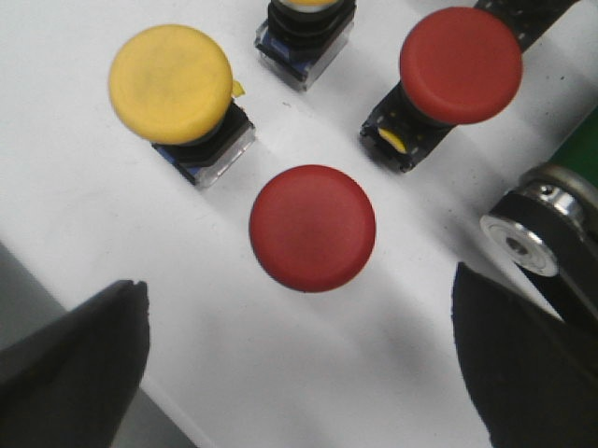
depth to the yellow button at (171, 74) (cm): 14.2
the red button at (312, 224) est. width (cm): 3.8
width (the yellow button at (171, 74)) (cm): 3.7
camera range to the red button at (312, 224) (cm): 13.7
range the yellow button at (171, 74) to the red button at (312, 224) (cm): 6.3
